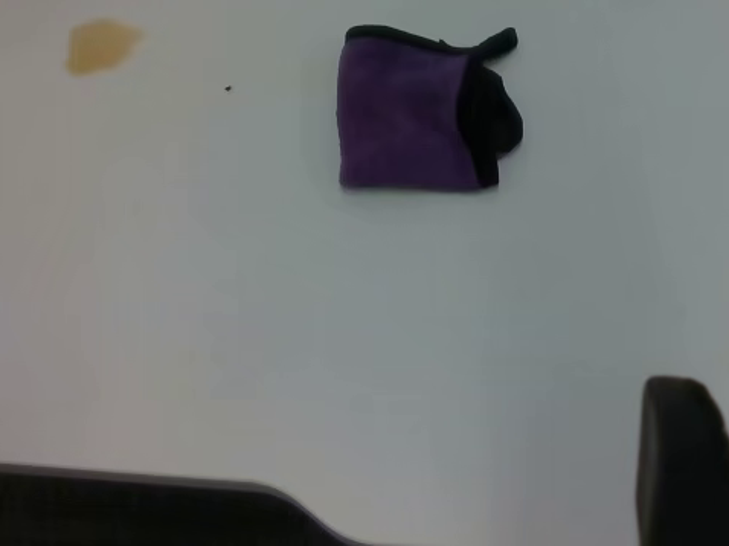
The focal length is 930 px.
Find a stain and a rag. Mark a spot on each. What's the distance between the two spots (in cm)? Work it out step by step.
Stain: at (101, 46), depth ≈ 60.7 cm
Rag: at (418, 112), depth ≈ 56.9 cm
Difference in the image plane ≈ 21.2 cm
Depth difference = 60.7 − 56.9 = 3.8 cm
Straight-line distance = √(difference in the image plane² + depth difference²) = √(21.2² + 3.8²) = 21.5 cm
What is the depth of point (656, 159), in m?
0.575
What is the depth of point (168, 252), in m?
0.530
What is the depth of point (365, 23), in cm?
62.5
